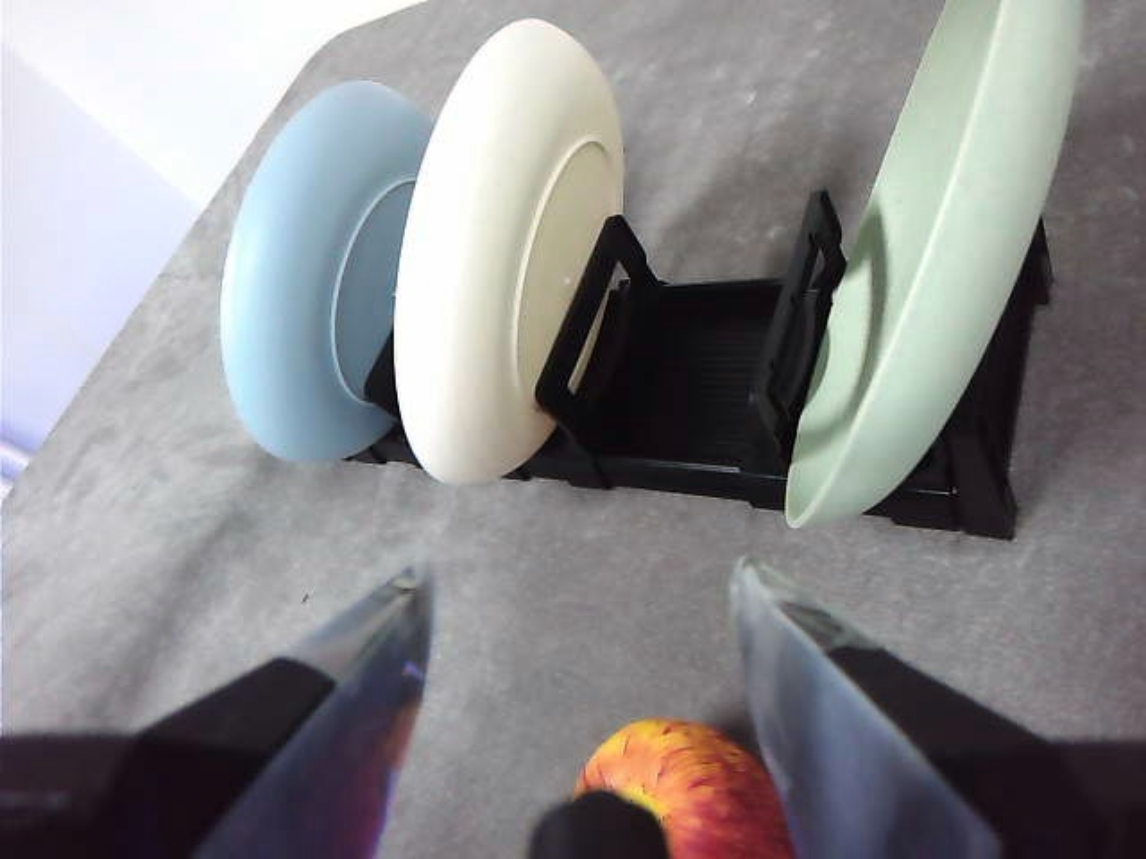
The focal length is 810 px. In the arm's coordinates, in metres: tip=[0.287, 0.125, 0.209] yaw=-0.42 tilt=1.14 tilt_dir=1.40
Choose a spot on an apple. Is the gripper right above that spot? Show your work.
Apple: at (709, 791)
Spot straight below the gripper: (856, 852)
Error right in the picture ~ -0.028 m
Error up in the picture ~ 0.006 m
Picture right, in the arm's axes = (cos(yaw), sin(yaw)) = (cos(-0.42), sin(-0.42)) = (0.913, -0.408)
Picture up, in the arm's axes = (-sin(yaw), cos(yaw)) = (0.408, 0.913)
Move = error right * picture right + error up * picture up = -0.028 * (0.913, -0.408) + 0.006 * (0.408, 0.913) = (-0.023, 0.017) m
New position = tip + move = (0.287, 0.125) + (-0.023, 0.017) = (0.264, 0.142) m
Distance to move = sqrt((-0.023)**2 + 0.017**2) = 0.029 m
Lined up (within 0.02 m)? 0.029 >= 0.02, so no
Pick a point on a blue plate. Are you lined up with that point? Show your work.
Blue plate: at (316, 240)
Spot straight below the gripper: (856, 852)
Error right in the picture ~ -0.155 m
Error up in the picture ~ 0.230 m
Picture right, in the arm's axes = (cos(yaw), sin(yaw)) = (cos(-0.42), sin(-0.42)) = (0.913, -0.408)
Picture up, in the arm's axes = (-sin(yaw), cos(yaw)) = (0.408, 0.913)
Move = error right * picture right + error up * picture up = -0.155 * (0.913, -0.408) + 0.230 * (0.408, 0.913) = (-0.048, 0.273) m
New position = tip + move = (0.287, 0.125) + (-0.048, 0.273) = (0.239, 0.398) m
Distance to move = sqrt((-0.048)**2 + 0.273**2) = 0.277 m
Lined up (within 0.02 m)? 0.277 >= 0.02, so no
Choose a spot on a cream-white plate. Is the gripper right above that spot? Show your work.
Cream-white plate: at (523, 165)
Spot straight below the gripper: (856, 852)
Error right in the picture ~ -0.037 m
Error up in the picture ~ 0.186 m
Picture right, in the arm's axes = (cos(yaw), sin(yaw)) = (cos(-0.42), sin(-0.42)) = (0.913, -0.408)
Picture up, in the arm's axes = (-sin(yaw), cos(yaw)) = (0.408, 0.913)
Move = error right * picture right + error up * picture up = -0.037 * (0.913, -0.408) + 0.186 * (0.408, 0.913) = (0.042, 0.185) m
New position = tip + move = (0.287, 0.125) + (0.042, 0.185) = (0.329, 0.310) m
Distance to move = sqrt(0.042**2 + 0.185**2) = 0.190 m
Lined up (within 0.02 m)? 0.190 >= 0.02, so no
